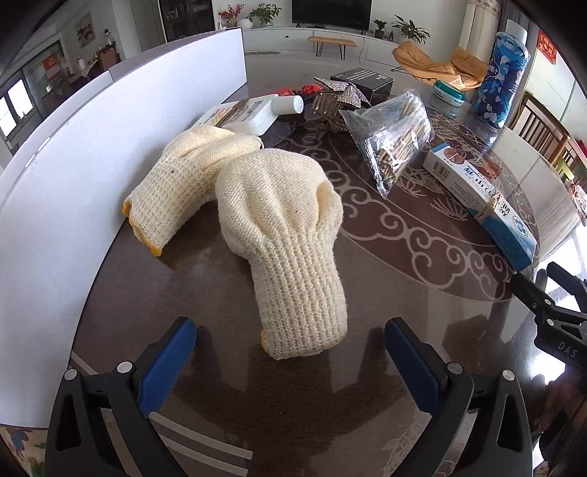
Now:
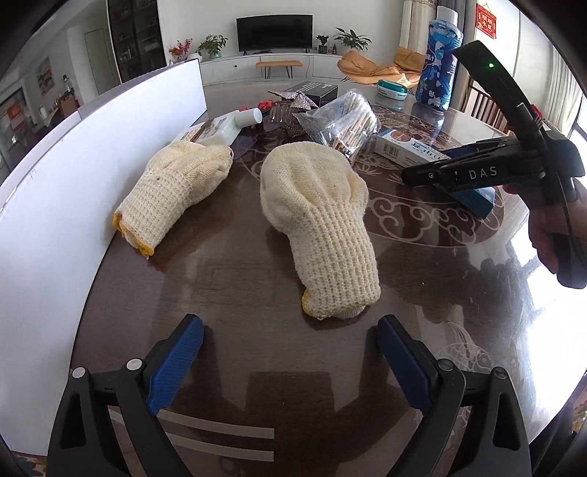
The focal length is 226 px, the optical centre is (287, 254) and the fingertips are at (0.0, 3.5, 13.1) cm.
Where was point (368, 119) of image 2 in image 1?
[422, 128]
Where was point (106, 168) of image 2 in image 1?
[125, 144]
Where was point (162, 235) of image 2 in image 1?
[171, 235]
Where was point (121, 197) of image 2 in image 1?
[136, 181]
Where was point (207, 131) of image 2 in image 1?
[239, 113]
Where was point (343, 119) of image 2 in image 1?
[395, 126]
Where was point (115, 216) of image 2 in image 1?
[125, 204]
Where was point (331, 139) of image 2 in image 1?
[379, 149]
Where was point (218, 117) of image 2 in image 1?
[254, 99]
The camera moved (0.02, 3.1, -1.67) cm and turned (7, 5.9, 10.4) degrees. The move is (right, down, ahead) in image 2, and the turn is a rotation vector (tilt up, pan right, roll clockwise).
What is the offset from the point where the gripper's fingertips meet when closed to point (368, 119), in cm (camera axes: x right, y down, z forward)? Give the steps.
In image 1: (422, 128)
Lens distortion: too large to triangulate
Estimated depth ~ 21.5 cm
Right of the camera ~ 9.3 cm
Down from the camera ~ -15.6 cm
Offset = (right, down, depth) - fingertips = (9.3, -15.6, 21.5) - (0.0, 3.5, 13.1) = (9.3, -19.1, 8.4) cm
If I closed now, would that point be between the fingertips? no
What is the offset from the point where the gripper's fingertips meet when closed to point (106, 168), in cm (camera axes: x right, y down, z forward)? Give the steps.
In image 1: (125, 144)
Lens distortion: too large to triangulate
Estimated depth ~ 13.3 cm
Right of the camera ~ -15.1 cm
Down from the camera ~ -7.2 cm
Offset = (right, down, depth) - fingertips = (-15.1, -7.2, 13.3) - (0.0, 3.5, 13.1) = (-15.1, -10.7, 0.2) cm
If I closed now, would that point be between the fingertips? no
